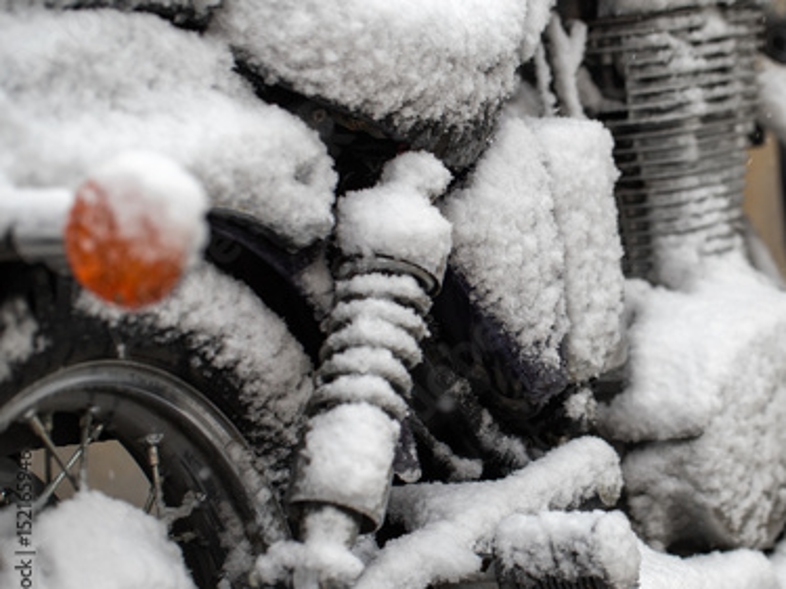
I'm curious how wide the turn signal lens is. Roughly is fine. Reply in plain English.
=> I'd put it at 77 mm.
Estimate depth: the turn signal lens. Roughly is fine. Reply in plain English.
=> Roughly 965 mm from the viewpoint.
